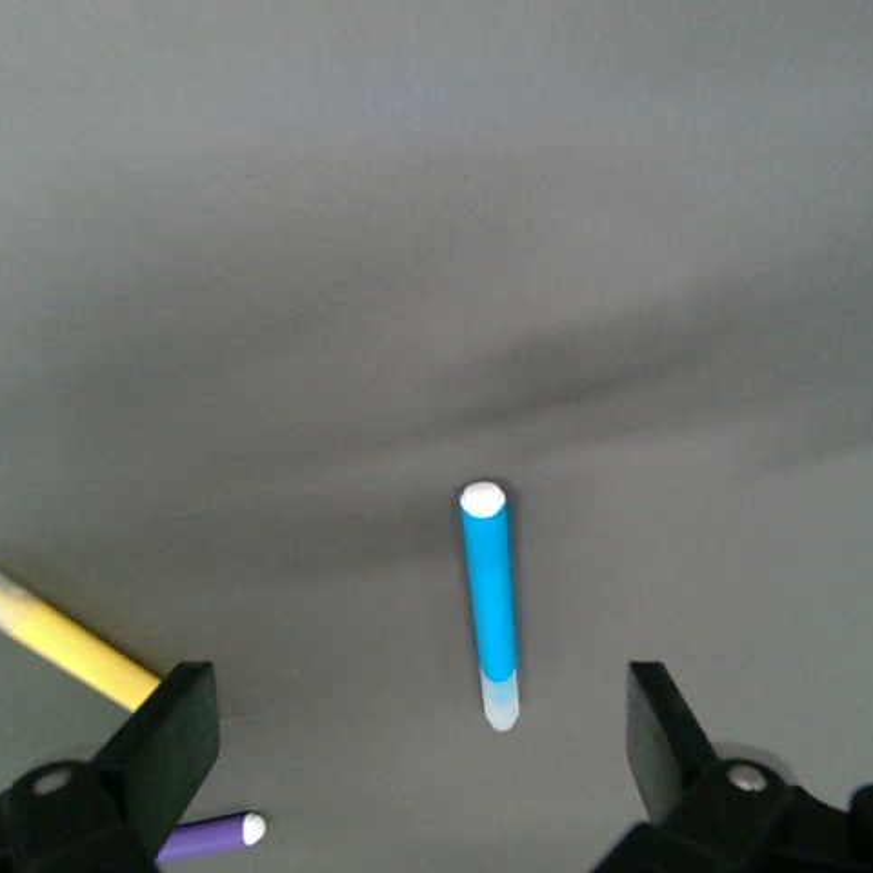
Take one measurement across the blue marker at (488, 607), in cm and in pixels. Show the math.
Physical size ≈ 1.7 cm
Opposite edges: (472, 609), (516, 605)
Size in pixels = sqrt((516 - 472)^2 + (609 - 605)^2) = 44 px
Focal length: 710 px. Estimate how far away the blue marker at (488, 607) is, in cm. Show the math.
Distance = focal length * physical size / size in pixels = 710 * 1.7 / 44 = 27.4 cm
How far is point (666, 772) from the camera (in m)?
0.118
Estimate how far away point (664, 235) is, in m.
0.192
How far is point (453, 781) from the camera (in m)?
0.358
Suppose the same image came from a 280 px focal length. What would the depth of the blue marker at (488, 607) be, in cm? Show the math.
Distance = focal length * physical size / size in pixels = 280 * 1.7 / 44 = 10.8 cm
